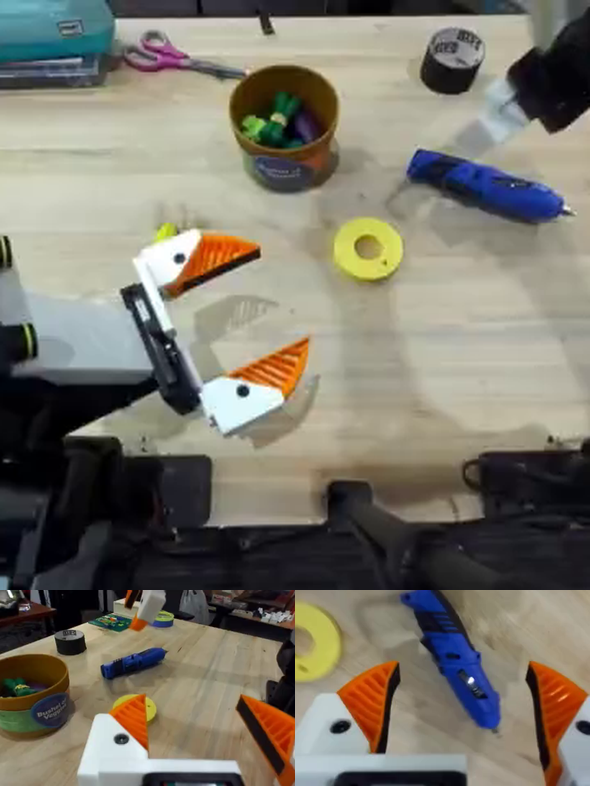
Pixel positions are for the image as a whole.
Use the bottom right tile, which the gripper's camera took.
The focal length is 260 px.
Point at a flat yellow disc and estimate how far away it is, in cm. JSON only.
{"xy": [295, 640], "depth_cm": 30.0}
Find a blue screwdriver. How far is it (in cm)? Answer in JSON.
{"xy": [454, 658], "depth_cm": 30.9}
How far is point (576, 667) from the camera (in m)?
0.394
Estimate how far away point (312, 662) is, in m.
0.297
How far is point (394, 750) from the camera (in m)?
0.360
